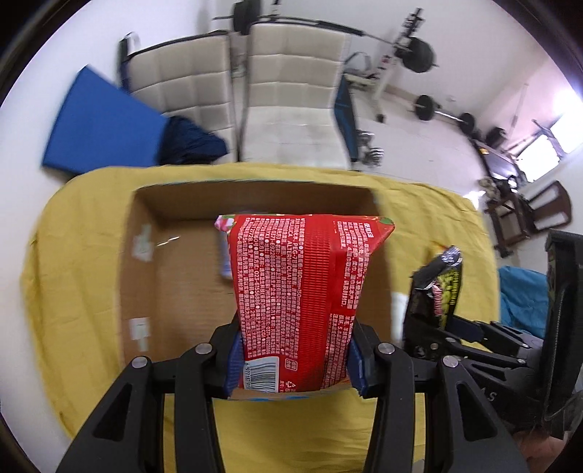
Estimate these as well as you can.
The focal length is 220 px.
> what is distance of the point at (124, 322) to the camera
Reply in plain English.
The range from the camera to the point at (124, 322) is 20.5 cm.
> what is distance of the point at (293, 127) to the camera
Reply in plain English.
The range from the camera to the point at (293, 127) is 85.2 cm.
> what is distance of the point at (474, 171) to the camera
Reply in plain English.
The range from the camera to the point at (474, 171) is 171.0 cm.
> what is distance of the point at (309, 63) to the camera
Reply in plain English.
The range from the camera to the point at (309, 63) is 69.2 cm.
> what is distance of the point at (379, 365) to the camera
Reply in plain English.
The range from the camera to the point at (379, 365) is 6.9 cm.
> what is distance of the point at (344, 113) to the camera
Reply in plain English.
The range from the camera to the point at (344, 113) is 130.4 cm.
> How far is the point at (261, 432) from where the picture was taken? Reply in plain English.
Looking through the camera, the point at (261, 432) is about 26.8 cm away.
> What is the Euclidean distance between the point at (474, 171) and the point at (344, 113)? Reply in plain English.
Between the point at (474, 171) and the point at (344, 113), the distance is 164.5 cm.
